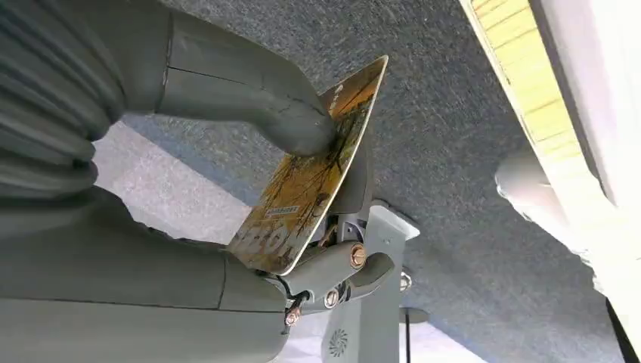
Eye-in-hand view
1. Tell me if pixel (513, 345) is beyond 1.4 m from the camera. True or false?
true
2. Need the farther of pixel (481, 304) and pixel (222, 180) from the camera.
pixel (481, 304)
3. What's the z-distance of pixel (441, 197) from the camera?
1.19 m
4. does pixel (532, 32) sit closer to the lens than pixel (535, 196) does
True or false?
true
5. What distance is pixel (505, 265) from the camera at?
1.46 m
6. What's the length of the vector from pixel (535, 196) to pixel (441, 197)?
0.59 m
